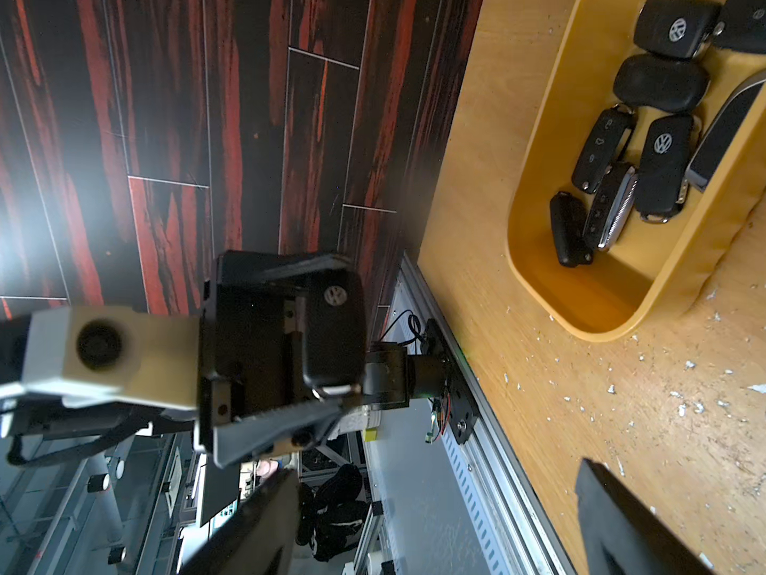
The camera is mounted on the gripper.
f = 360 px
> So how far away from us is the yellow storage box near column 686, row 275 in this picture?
approximately 20.4 centimeters
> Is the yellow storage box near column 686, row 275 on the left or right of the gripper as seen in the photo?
right
